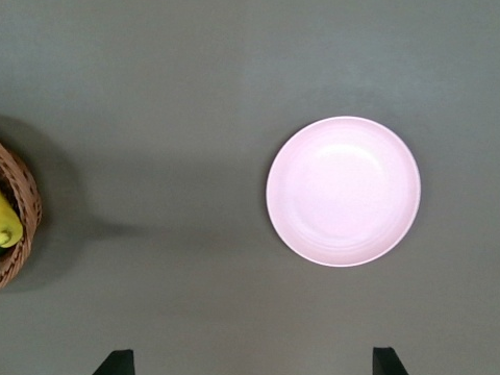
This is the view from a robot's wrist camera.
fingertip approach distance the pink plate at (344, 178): 375 mm
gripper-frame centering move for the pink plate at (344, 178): right: 98 mm, up: 56 mm
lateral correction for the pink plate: right
